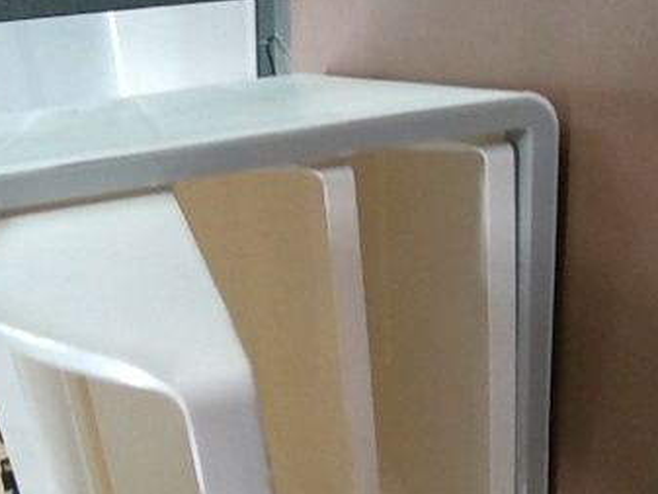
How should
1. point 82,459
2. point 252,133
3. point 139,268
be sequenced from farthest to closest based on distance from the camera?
point 82,459 > point 252,133 > point 139,268

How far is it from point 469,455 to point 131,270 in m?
0.246

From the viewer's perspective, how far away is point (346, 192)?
0.281 meters

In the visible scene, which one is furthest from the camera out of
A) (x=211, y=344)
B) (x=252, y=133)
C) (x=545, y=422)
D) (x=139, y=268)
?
(x=545, y=422)

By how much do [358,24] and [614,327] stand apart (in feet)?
1.021

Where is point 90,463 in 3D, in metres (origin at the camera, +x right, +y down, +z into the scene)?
(-0.102, 0.093, 0.312)

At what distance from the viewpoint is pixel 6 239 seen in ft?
0.740

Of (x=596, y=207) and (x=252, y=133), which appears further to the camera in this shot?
(x=596, y=207)

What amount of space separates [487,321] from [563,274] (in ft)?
0.129

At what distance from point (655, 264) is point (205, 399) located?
18.0cm

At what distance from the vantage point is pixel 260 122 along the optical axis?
0.292 metres

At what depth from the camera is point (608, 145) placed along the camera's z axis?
0.274 metres

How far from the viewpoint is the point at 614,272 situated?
0.279 metres

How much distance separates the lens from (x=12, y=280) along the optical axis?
0.185 m

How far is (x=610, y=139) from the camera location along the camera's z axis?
27.2 centimetres

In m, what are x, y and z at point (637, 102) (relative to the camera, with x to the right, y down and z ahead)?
(0.100, -0.046, 0.257)

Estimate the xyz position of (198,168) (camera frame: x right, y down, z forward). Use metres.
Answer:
(-0.045, -0.026, 0.260)

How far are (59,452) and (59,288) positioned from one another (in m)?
0.136

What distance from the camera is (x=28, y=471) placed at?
0.915 ft

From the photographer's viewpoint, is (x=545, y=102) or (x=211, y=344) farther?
(x=545, y=102)

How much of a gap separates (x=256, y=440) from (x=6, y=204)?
0.502ft

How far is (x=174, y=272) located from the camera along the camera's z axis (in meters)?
0.184

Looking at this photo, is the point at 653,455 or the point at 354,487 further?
the point at 354,487
